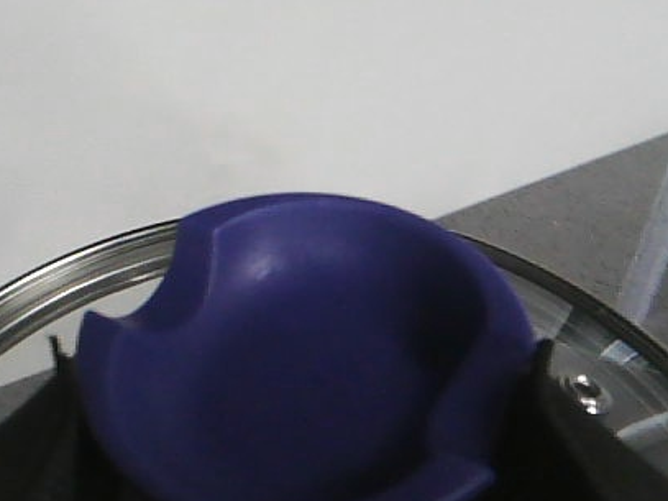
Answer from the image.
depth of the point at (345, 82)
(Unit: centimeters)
47.9 centimeters

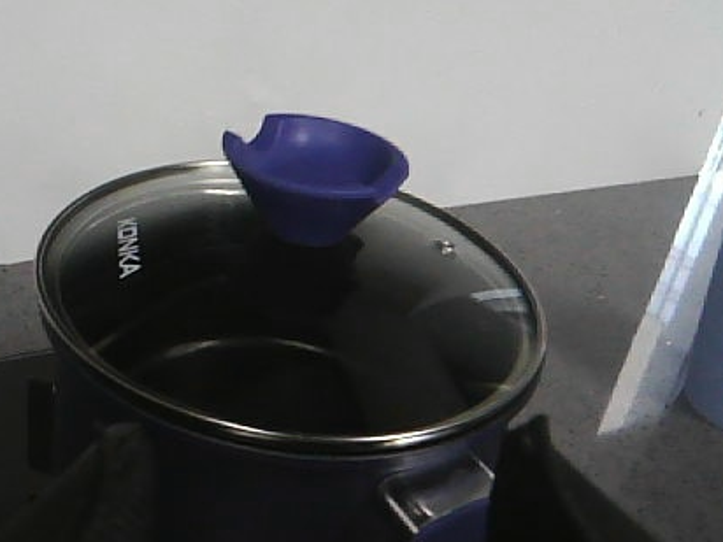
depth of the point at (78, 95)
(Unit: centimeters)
49.6 centimeters

